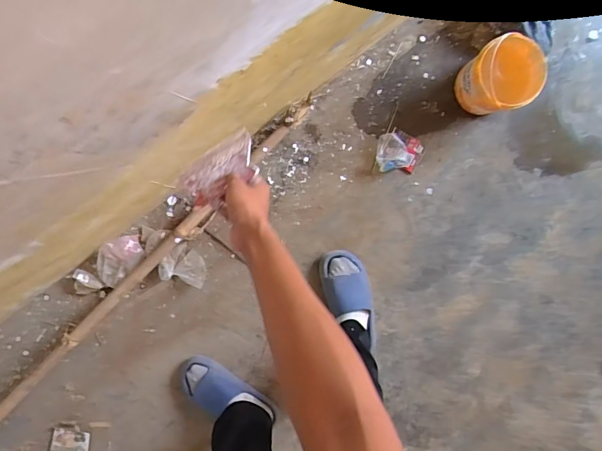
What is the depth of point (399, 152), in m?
1.117
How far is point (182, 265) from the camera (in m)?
1.161
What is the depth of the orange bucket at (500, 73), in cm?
103.7
